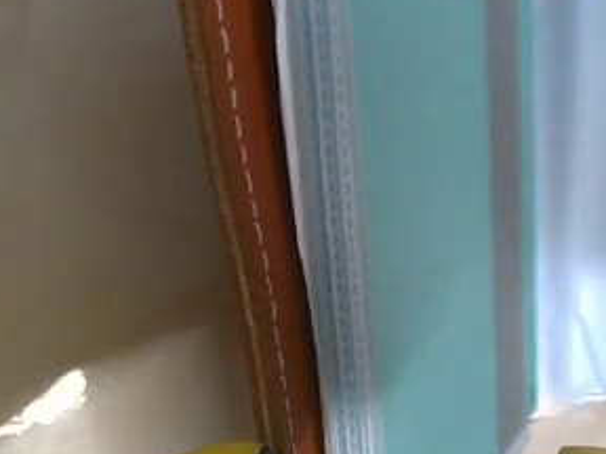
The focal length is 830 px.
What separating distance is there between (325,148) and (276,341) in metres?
0.02

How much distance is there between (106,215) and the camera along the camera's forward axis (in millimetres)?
108

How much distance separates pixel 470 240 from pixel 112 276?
0.05 m

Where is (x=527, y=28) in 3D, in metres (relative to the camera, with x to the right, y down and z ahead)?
(0.034, -0.030, 0.122)

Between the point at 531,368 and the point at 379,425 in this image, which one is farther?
the point at 531,368

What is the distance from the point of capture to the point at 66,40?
0.10 metres

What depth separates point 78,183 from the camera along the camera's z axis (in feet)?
0.34

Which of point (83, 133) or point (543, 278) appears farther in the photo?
point (543, 278)

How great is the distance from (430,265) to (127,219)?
0.04m

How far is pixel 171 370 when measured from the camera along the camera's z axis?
0.12 meters

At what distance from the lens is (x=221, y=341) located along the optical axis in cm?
12.3

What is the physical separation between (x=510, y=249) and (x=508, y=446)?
3.4cm

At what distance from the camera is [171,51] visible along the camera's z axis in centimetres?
10.8

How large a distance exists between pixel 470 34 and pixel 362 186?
0.03 metres

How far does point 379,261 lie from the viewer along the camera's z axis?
10.1cm

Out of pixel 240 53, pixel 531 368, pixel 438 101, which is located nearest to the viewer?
pixel 240 53

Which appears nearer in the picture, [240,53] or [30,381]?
[240,53]

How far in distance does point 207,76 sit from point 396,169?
0.03 m

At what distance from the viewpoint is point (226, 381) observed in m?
0.12

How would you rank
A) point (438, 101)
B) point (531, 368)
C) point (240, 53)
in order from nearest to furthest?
point (240, 53) → point (438, 101) → point (531, 368)

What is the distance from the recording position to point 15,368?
4.17 inches

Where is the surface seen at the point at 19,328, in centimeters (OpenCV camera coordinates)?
(-3.4, 1.2, 10.5)

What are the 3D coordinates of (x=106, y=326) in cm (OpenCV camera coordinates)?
(-2.5, 1.3, 11.2)
